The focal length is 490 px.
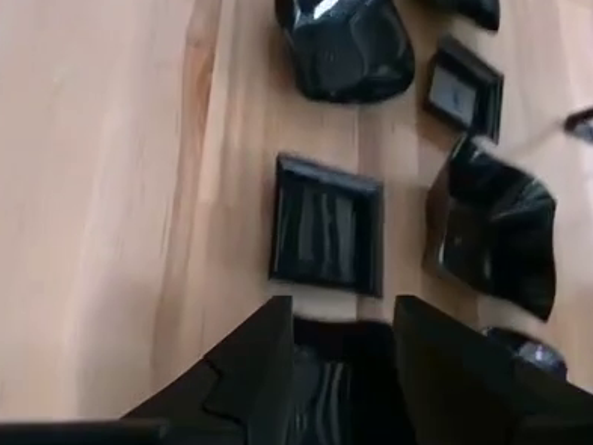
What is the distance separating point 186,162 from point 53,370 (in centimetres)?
10.3

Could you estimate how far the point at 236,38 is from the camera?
0.261m

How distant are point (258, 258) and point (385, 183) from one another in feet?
0.314

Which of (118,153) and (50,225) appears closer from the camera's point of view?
(50,225)

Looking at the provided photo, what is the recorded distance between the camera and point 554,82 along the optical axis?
407mm

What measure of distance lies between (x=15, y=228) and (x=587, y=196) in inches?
15.38

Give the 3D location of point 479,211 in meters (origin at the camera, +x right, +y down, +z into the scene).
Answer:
(0.107, -0.006, 0.284)

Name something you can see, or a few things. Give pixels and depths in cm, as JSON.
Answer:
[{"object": "square plate", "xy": [328, 220], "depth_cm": 24.6}, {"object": "glossy plate", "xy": [335, 397], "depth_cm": 22.5}]

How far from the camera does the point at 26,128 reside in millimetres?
197

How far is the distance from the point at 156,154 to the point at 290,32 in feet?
0.311

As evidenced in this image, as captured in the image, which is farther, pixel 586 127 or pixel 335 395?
pixel 586 127

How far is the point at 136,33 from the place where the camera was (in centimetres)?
23.3

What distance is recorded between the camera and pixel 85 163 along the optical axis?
0.204 meters

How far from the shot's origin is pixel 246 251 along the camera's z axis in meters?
0.228

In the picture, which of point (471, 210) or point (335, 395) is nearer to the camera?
point (335, 395)

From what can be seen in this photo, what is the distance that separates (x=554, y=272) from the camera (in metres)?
0.276

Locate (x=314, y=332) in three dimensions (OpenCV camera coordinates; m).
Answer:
(0.009, 0.052, 0.231)

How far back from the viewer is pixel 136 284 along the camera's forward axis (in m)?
0.200
